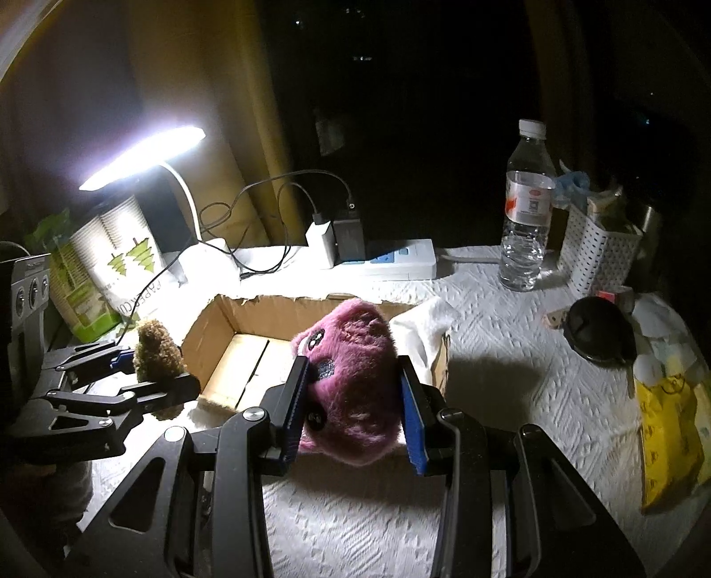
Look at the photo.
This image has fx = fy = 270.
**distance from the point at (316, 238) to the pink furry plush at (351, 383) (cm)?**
around 28.9 cm

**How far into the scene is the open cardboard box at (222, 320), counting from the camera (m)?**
around 0.319 m

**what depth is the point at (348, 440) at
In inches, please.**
around 3.8 in

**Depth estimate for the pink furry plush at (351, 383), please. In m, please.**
around 0.101 m

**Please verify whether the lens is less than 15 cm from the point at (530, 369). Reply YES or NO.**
NO

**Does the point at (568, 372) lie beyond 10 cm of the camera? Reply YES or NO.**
YES

